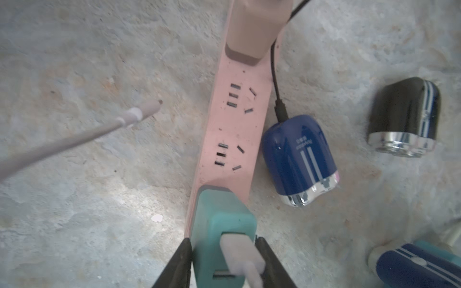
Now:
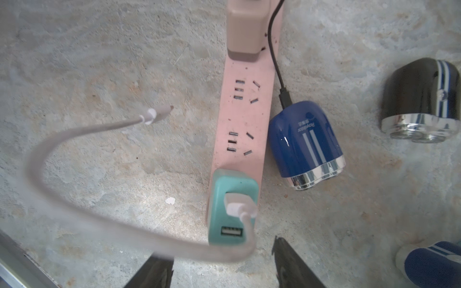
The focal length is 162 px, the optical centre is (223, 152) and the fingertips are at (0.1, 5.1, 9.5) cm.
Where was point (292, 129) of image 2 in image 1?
[289, 146]
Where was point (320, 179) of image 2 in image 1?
[314, 195]
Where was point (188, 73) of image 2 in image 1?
[177, 71]
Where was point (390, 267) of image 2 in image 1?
[363, 266]
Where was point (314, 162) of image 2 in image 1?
[312, 180]
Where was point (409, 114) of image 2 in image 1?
[396, 132]
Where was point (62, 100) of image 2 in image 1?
[6, 95]
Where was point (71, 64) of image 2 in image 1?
[15, 47]
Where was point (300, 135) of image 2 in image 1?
[298, 153]
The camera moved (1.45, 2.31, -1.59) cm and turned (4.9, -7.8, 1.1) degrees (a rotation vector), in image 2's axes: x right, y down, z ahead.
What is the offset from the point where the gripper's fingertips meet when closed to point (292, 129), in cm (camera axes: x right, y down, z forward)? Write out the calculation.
Same point in image 1: (289, 146)
Lens distortion: small
Without the rotation = (289, 146) rotated by (-4.9, 7.8, -1.1) degrees = (316, 158)
Disparity in y = 158 - 129 = 29 px
Pixels from centre = 158 - 152 = 6 px
Depth = (focal length · move down - pixels from centre · move ahead) / disparity = (162 · 2.31 - 6 · (-1.59)) / 29 = (374.22 - (-9.54)) / 29 = 383.76 / 29 = 13.2 cm
Right of the camera = (x - centre x) · depth / focal length = (292 - 223) · 13.2 / 162 = 5.6 cm
Down from the camera = (y - centre y) · depth / focal length = (129 - 152) · 13.2 / 162 = -1.9 cm
Offset = (right, down, depth) - fingertips = (5.6, -1.9, 13.2) - (0.1, 5.1, 9.5) = (5.5, -7.0, 3.7) cm
Would closing now pinch that exact spot? no
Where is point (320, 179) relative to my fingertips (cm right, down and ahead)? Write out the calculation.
Same point in image 1: (314, 195)
Lens distortion: small
Without the rotation = (314, 195) rotated by (-4.9, 7.8, -1.1) degrees = (350, 213)
Disparity in y = 213 - 179 = 34 px
Pixels from centre = 213 - 152 = 61 px
Depth = (focal length · move down - pixels from centre · move ahead) / disparity = (162 · 2.31 - 61 · (-1.59)) / 34 = (374.22 - (-96.99)) / 34 = 471.21 / 34 = 13.9 cm
Right of the camera ≈ 8.3 cm
Down from the camera ≈ 2.1 cm
Offset = (right, down, depth) - fingertips = (8.3, 2.1, 13.9) - (0.1, 5.1, 9.5) = (8.2, -3.0, 4.4) cm
Would closing now pinch that exact spot? no
